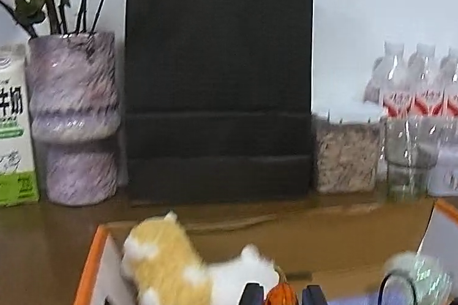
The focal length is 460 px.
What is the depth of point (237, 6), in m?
0.57
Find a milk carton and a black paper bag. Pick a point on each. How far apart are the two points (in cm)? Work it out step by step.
Milk carton: pixel (3, 64), depth ≈ 54.9 cm
Black paper bag: pixel (218, 42), depth ≈ 58.1 cm
Difference across the image ≈ 31.3 cm
Depth difference = 58.1 - 54.9 = 3.2 cm
Distance = √(difference across the image² + depth difference²) = √(31.3² + 3.2²) = 31.5 cm
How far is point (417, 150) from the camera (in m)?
0.68
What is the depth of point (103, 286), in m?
0.32
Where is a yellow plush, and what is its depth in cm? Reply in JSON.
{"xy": [163, 263], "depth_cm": 33.4}
